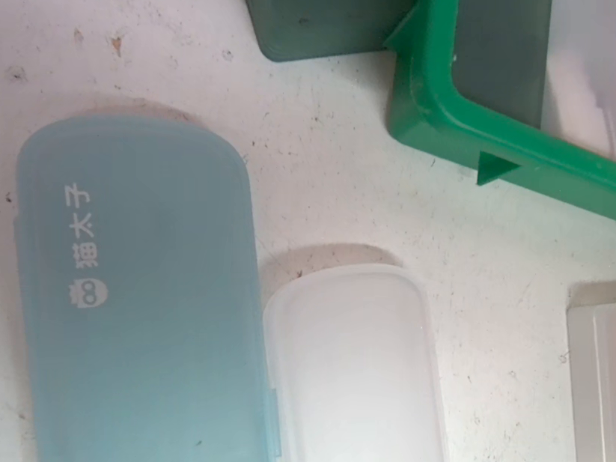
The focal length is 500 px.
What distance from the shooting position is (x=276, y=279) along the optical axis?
0.220 metres

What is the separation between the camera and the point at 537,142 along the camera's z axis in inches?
7.72

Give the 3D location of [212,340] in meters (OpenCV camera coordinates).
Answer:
(-0.033, 0.038, 0.191)

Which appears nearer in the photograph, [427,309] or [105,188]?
[105,188]

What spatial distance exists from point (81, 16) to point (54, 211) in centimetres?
7.3

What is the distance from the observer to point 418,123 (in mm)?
217

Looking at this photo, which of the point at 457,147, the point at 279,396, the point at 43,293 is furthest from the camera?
the point at 457,147

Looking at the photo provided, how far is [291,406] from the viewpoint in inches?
8.31

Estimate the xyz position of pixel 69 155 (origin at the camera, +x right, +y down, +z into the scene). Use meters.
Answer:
(-0.075, -0.021, 0.186)

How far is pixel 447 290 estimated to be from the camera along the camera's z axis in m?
0.243

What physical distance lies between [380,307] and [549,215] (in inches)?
4.81

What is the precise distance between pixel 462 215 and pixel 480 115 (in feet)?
0.239

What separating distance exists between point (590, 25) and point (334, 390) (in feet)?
0.761

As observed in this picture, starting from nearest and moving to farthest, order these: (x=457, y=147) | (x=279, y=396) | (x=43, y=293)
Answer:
(x=43, y=293) → (x=279, y=396) → (x=457, y=147)

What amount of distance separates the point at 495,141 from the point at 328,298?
0.092 m

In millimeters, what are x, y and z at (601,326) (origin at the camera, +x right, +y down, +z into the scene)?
(167, 50, 258)

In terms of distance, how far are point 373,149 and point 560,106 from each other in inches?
4.19

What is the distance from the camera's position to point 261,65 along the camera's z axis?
0.761ft

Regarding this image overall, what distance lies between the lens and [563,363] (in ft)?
0.853

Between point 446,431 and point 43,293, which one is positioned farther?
point 446,431

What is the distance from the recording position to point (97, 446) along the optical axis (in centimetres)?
17.5

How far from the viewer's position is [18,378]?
187 mm
